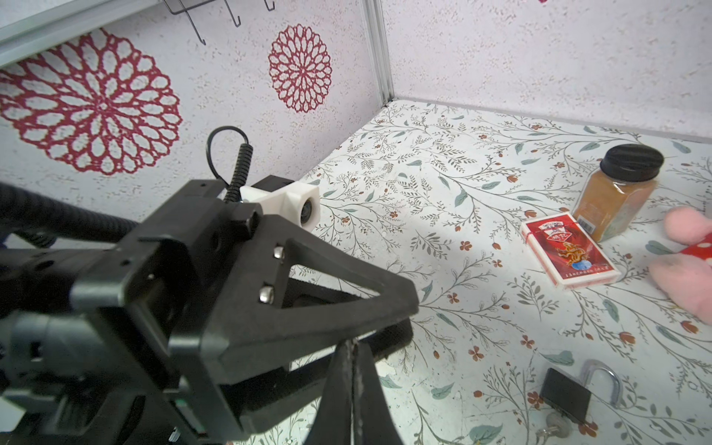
Input: Need the camera-distance difference: the floral table at (444,184) minus the black padlock at (564,395).
a. 108 mm
b. 52 mm
c. 224 mm
d. 25 mm
Output: c
Input: For this image, is the camera closer to the red card box at (570,251) or not, when compared with the surface at (636,174)?
a. Yes
b. No
Output: b
Input: Tell me how far into the scene the spice jar at (616,193) sits, measured from the camera.
a. 508 mm
b. 262 mm
c. 135 mm
d. 985 mm
Output: b
Input: What depth does the camera see the surface at (157,129) at?
a. 449 mm
b. 935 mm
Output: a
Input: If I'm looking through this camera, how far away is the surface at (445,241)?
a. 374 mm
b. 106 mm
c. 200 mm
Output: a
